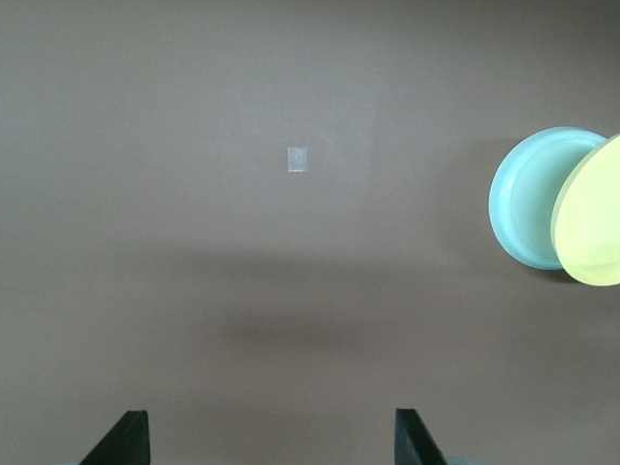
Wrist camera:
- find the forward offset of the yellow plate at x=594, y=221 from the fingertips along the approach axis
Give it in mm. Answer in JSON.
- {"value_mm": 251}
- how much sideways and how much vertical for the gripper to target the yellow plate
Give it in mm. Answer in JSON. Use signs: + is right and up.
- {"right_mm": 302, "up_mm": 80}
